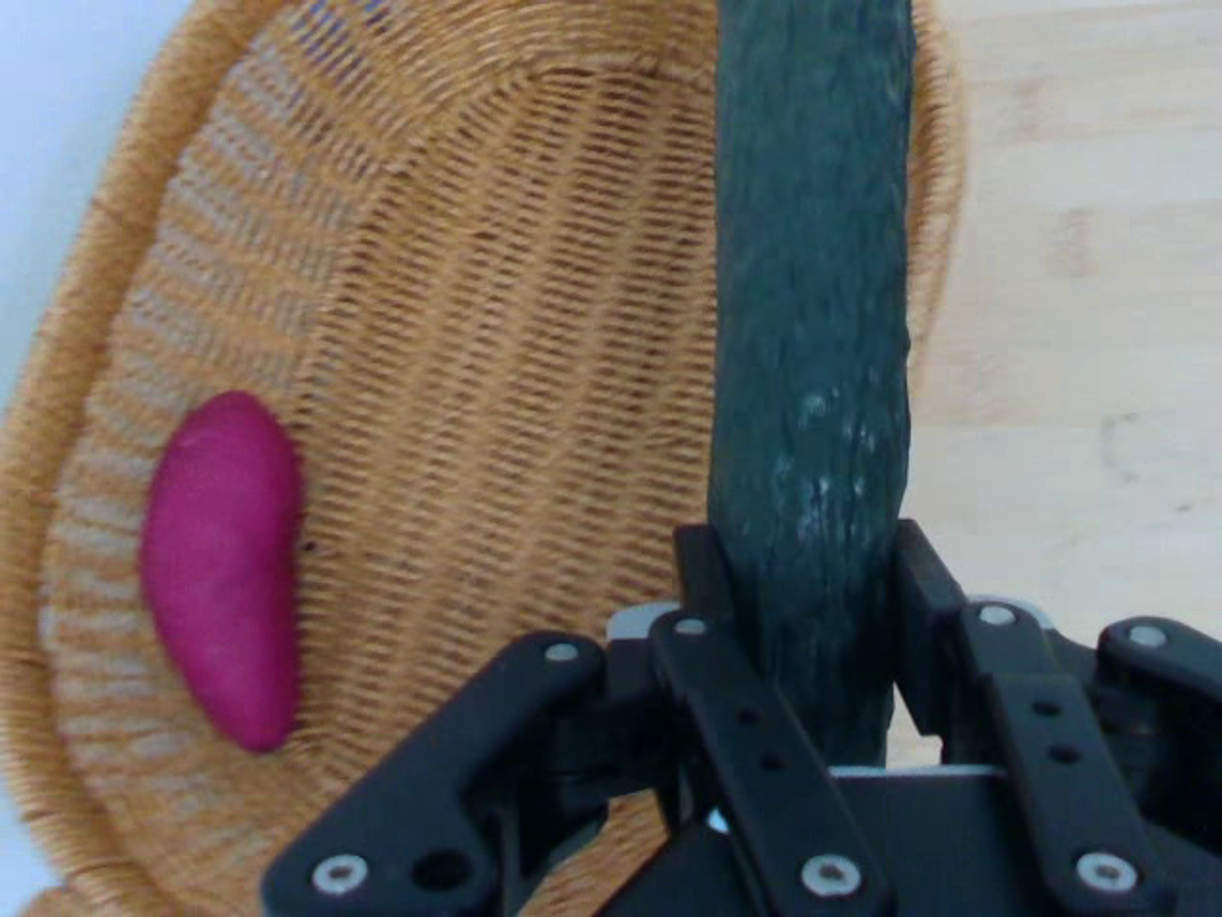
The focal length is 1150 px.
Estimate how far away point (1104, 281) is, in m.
0.354
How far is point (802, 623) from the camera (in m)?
0.173
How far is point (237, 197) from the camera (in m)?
0.404
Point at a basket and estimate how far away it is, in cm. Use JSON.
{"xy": [417, 224], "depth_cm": 41.6}
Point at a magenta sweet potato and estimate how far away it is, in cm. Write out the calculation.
Position in the image: (218, 577)
Endpoints: (216, 726), (223, 395)
Span in pixels = √((223 − 216)² + (726 − 395)²) = 331 px
Actual span ≈ 10.5 cm
Distance = focal length × actual span / span in pixels = 1150 × 10.5 / 331 = 36.5 cm
